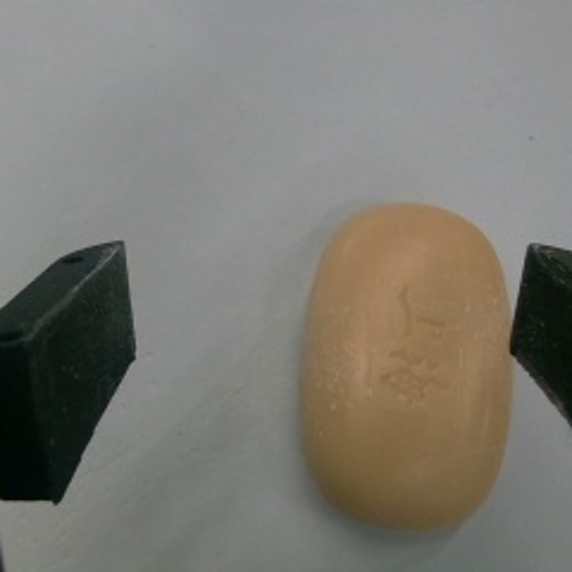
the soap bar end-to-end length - 88 millimeters
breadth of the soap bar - 55 millimeters
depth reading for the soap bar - 133 millimeters
